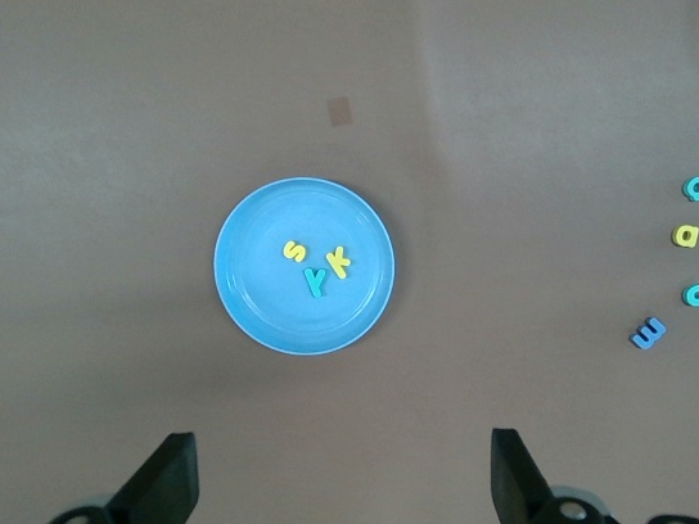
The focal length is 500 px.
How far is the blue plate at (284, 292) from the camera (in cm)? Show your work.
Physical size ≈ 19.7 cm
Opposite edges: (213, 265), (393, 265)
Size in pixels = 393 - 213 = 180 px
Depth = focal length × physical size / size in pixels = 500 × 19.7 / 180 = 54.7 cm
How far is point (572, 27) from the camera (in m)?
0.541
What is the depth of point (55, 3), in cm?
53.0
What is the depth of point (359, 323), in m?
0.564
